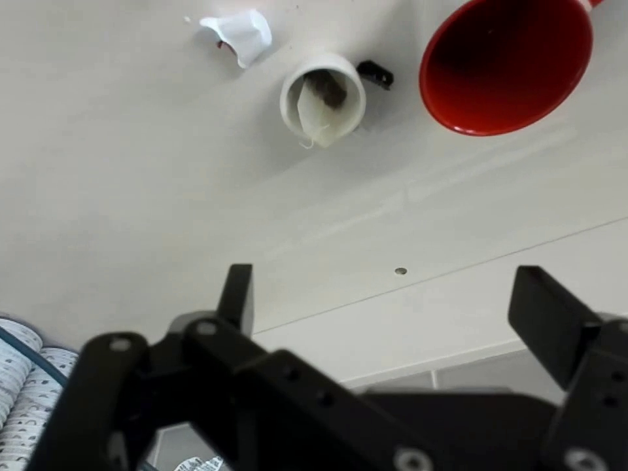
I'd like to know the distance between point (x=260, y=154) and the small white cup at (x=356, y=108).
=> 12 cm.
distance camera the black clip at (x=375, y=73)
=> 38 cm.
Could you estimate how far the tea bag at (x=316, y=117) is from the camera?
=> 37 cm.
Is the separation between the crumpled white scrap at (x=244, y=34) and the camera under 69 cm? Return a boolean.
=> True
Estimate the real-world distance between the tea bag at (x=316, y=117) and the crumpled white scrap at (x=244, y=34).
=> 8 cm.
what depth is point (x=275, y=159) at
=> 45 cm.
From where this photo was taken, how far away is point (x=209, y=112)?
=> 41 cm.
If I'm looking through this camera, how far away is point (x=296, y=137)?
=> 43 cm.
